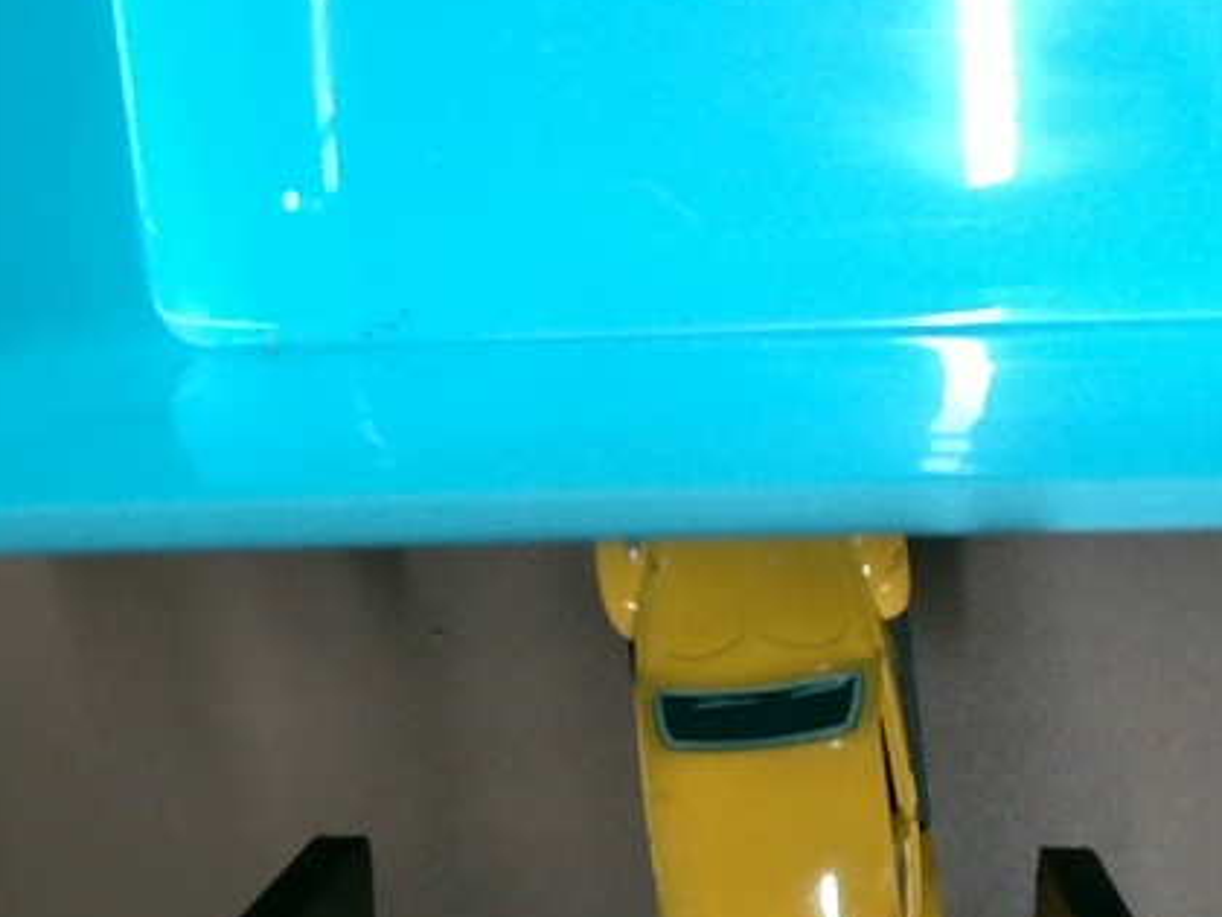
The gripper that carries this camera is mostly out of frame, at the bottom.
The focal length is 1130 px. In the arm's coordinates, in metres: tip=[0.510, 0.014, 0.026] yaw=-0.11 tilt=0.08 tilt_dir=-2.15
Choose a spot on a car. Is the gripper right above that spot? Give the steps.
Car: pixel (775, 825)
Spot straight below the gripper: (706, 910)
Gap right in the image: about 0.011 m
Gap up in the image: about 0.014 m
Image right, in the arm's axes = (cos(yaw), sin(yaw)) = (cos(-0.11), sin(-0.11)) = (0.994, -0.110)
Image up, in the arm's axes = (-sin(yaw), cos(yaw)) = (0.110, 0.994)
Move = gap right * image right + gap up * image up = 0.011 * (0.994, -0.110) + 0.014 * (0.110, 0.994) = (0.012, 0.013) m
New position = tip + move = (0.510, 0.014) + (0.012, 0.013) = (0.522, 0.027) m
Length of the move = sqrt(0.012^2 + 0.013^2) = 0.018 m
Lined up (within 0.02 m)? 0.018 < 0.02, so yes
